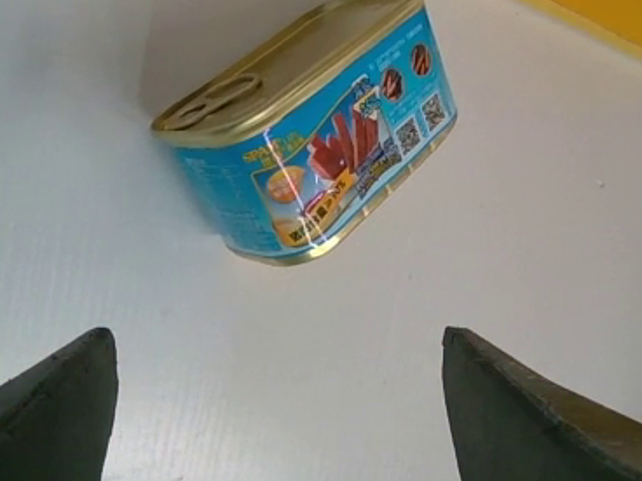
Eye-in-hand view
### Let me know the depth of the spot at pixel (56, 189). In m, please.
Approximately 0.20 metres

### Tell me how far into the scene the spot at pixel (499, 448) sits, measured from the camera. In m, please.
Approximately 0.11 metres

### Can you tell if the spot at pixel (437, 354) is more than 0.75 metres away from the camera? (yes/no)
No

